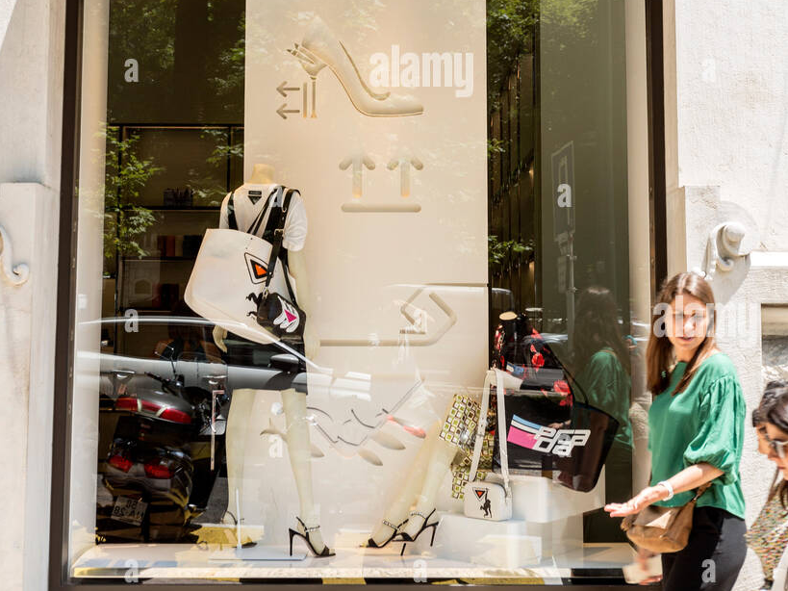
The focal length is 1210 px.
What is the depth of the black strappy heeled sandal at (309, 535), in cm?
661.3
